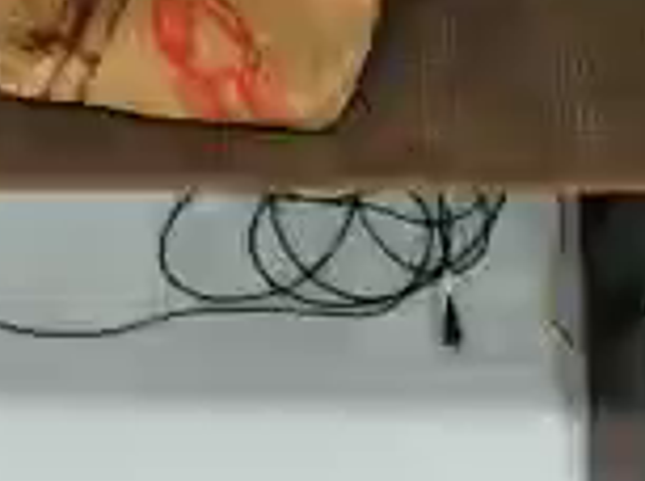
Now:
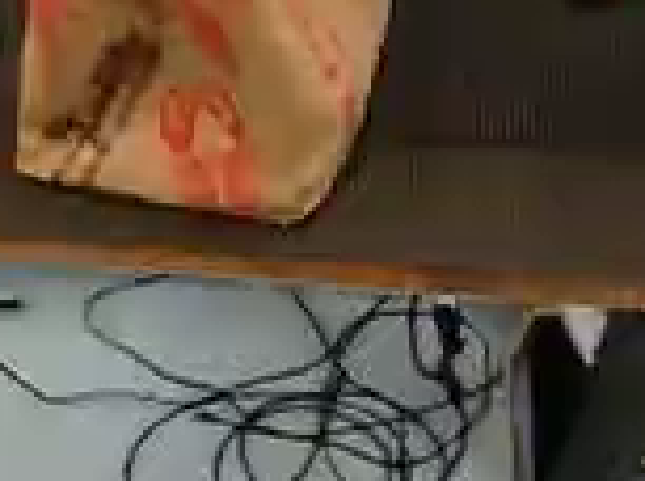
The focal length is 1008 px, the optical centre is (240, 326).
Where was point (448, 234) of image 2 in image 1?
[497, 125]
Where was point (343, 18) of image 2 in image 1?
out of view
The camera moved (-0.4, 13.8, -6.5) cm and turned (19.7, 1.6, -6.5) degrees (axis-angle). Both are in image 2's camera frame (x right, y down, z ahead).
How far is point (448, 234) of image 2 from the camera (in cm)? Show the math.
In image 1: (497, 125)
Lens distortion: small
With the camera's turn undone = (497, 125) rotated by (-19.7, -1.6, 6.5) degrees = (467, 503)
Parallax in y = 503 - 234 = 269 px
Pixels from centre = 503 - 326 = 177 px
Depth = (focal length * move down - pixels from centre * move ahead) / parallax = (1008 * 13.8 - 177 * (-6.5)) / 269 = (13910.4 - (-1150.5)) / 269 = 15060.9 / 269 = 56.0 cm
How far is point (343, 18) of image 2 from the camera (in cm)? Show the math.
In image 1: out of view, so can't triangulate
Depth ≈ 59.6 cm
